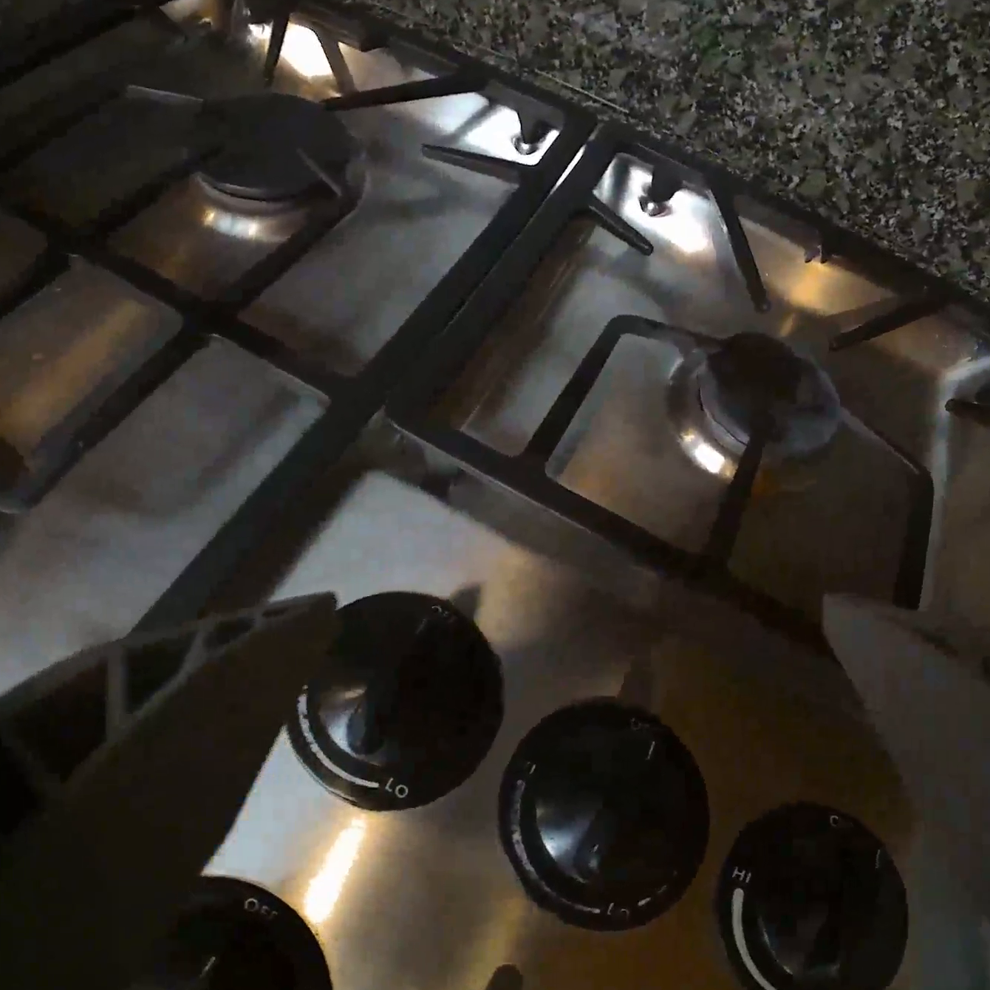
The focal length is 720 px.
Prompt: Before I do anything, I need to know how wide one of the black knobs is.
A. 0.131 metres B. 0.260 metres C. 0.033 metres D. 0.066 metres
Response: D

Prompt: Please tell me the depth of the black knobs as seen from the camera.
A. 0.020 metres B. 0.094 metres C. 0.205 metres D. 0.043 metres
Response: C

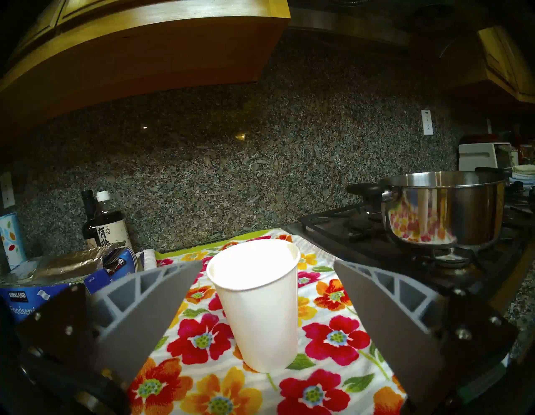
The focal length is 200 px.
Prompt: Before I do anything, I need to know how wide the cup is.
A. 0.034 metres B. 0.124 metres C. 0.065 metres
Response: C

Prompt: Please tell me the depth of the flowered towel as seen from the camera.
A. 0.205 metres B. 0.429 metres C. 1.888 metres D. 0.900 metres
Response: A

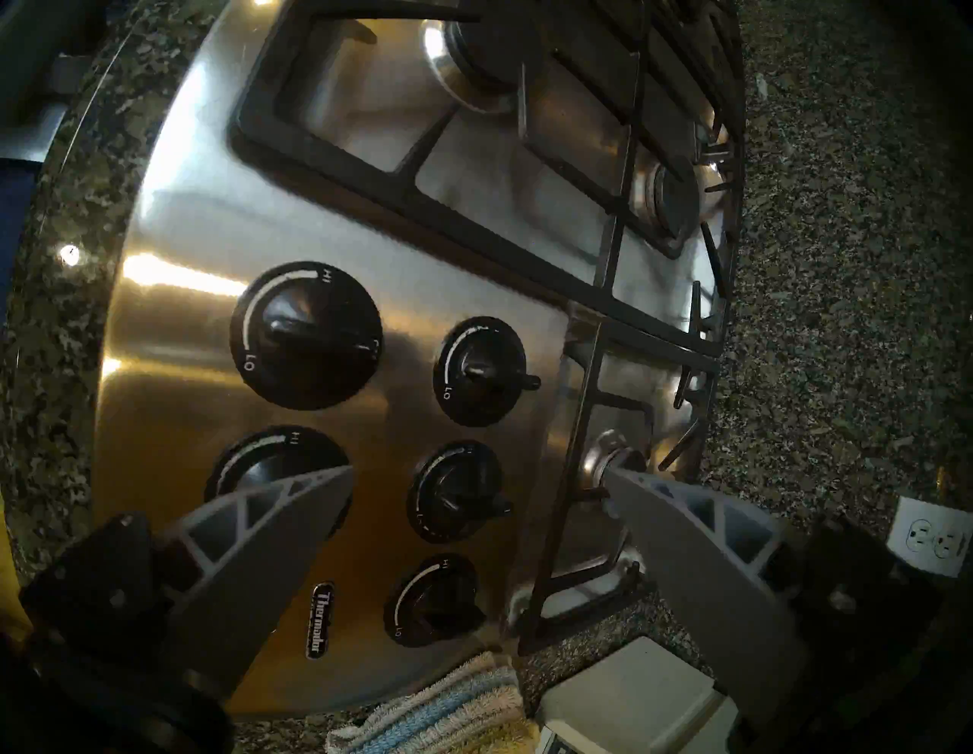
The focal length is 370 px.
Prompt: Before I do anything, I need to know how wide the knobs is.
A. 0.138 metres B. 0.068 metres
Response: B

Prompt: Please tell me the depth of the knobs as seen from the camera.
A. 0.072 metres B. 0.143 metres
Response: B

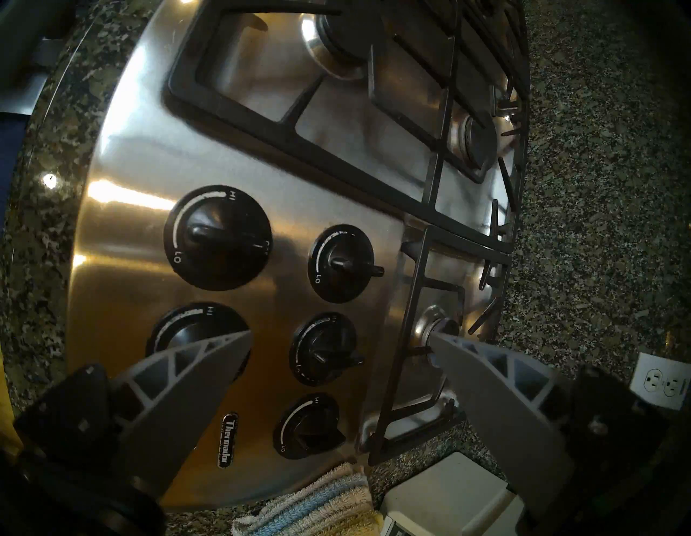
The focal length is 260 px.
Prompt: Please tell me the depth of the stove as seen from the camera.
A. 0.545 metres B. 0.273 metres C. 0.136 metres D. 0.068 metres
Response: C

